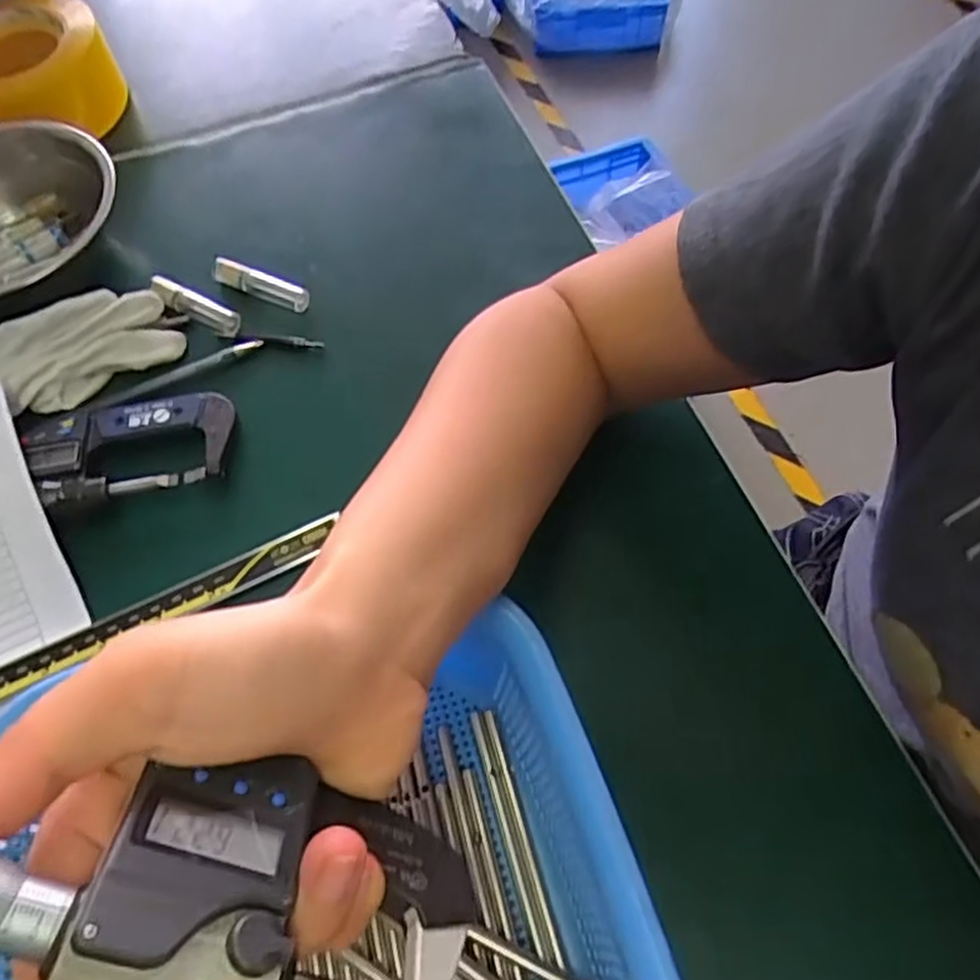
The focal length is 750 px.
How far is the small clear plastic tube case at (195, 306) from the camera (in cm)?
42.4
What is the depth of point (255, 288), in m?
0.424
